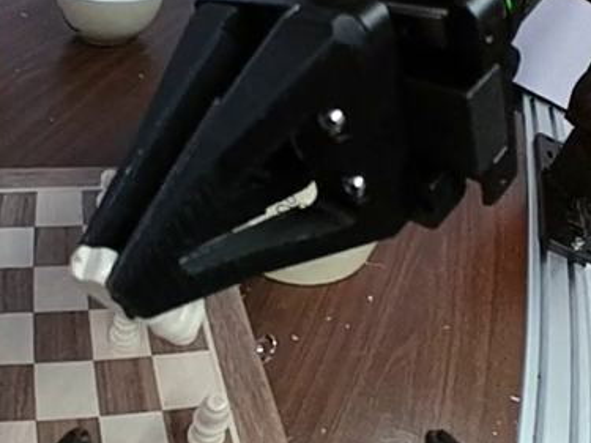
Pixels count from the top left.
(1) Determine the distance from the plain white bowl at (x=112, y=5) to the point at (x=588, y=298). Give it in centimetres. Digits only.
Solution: 49.5
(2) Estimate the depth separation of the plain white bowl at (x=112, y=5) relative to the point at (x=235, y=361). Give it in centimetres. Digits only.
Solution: 17.6
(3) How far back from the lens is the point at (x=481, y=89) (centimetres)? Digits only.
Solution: 11.3
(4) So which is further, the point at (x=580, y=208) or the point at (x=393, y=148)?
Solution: point at (x=580, y=208)
